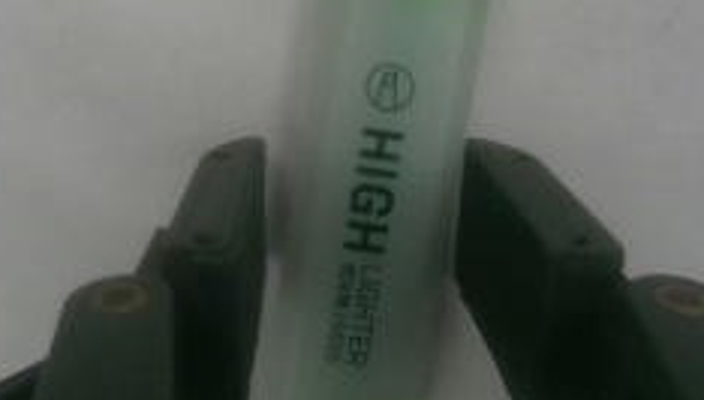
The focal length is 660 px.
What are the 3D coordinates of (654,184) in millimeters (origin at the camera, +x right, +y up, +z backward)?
(55, 3, -123)

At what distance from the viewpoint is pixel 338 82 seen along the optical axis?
0.287ft

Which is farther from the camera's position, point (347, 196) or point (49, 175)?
point (49, 175)

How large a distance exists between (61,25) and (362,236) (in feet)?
0.216

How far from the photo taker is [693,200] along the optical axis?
0.124 meters

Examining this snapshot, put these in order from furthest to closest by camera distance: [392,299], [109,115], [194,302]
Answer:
[109,115]
[392,299]
[194,302]

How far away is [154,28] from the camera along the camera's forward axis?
4.41 inches

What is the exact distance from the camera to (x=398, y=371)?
96 millimetres

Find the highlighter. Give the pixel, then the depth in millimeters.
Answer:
(398, 55), 87 millimeters

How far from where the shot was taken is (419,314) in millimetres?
95

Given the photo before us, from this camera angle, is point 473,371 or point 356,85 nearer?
point 356,85

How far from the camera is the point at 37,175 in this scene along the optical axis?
116 mm

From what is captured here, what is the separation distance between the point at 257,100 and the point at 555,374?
0.068 meters

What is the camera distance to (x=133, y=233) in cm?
12.1

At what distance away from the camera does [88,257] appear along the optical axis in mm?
122

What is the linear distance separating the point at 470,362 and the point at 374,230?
0.110ft

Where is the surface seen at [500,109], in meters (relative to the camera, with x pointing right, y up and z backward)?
(0.027, 0.016, -0.119)
